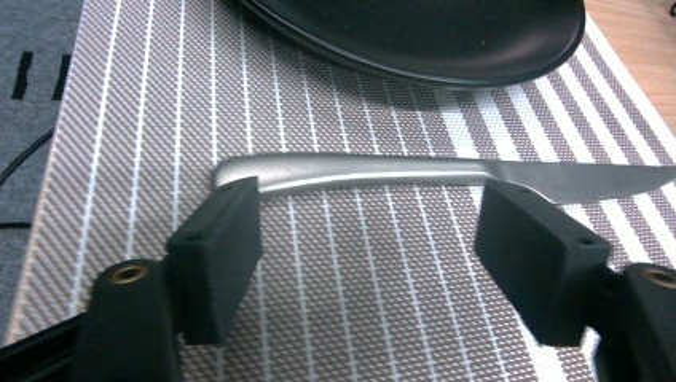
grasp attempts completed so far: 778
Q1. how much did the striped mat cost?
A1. I can't tell what the mat cost from a photo.

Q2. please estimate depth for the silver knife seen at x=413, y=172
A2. 0.141 metres

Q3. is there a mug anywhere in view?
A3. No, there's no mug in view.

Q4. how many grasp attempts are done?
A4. 778 attempts

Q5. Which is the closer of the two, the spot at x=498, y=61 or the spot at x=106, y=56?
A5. the spot at x=106, y=56

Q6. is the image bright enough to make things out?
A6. Yes, it's well lit.

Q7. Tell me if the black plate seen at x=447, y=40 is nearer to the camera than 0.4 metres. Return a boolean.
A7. true

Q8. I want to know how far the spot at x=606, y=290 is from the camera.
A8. 0.067 metres

